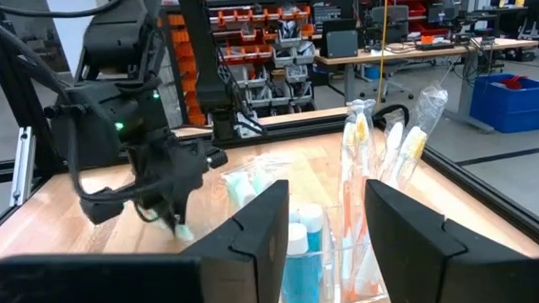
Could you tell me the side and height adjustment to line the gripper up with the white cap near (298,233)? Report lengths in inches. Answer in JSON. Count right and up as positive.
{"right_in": -0.4, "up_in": -4.8}
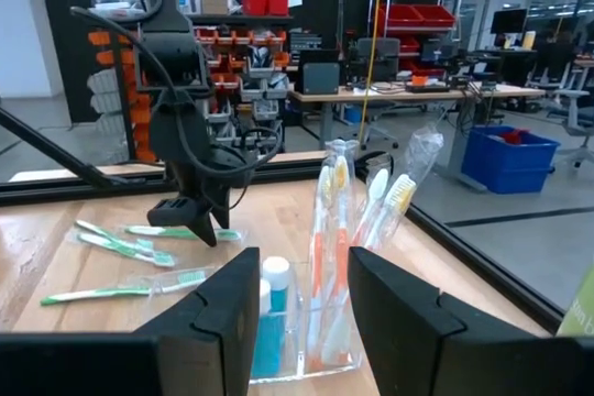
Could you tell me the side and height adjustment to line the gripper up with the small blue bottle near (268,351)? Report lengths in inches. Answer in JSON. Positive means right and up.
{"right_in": -0.5, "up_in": -6.6}
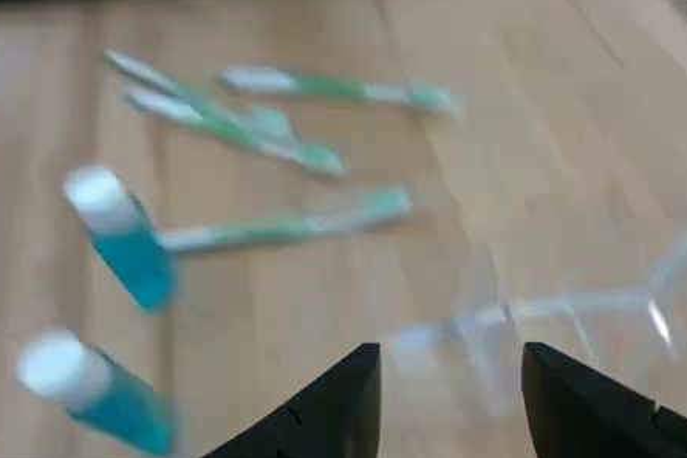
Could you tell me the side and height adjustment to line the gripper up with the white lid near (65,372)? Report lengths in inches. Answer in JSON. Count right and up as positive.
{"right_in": -5.3, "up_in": -1.6}
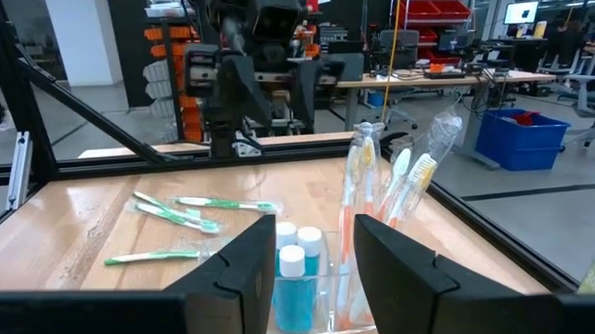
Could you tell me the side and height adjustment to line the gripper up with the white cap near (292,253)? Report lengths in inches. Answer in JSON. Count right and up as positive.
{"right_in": -0.2, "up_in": -4.3}
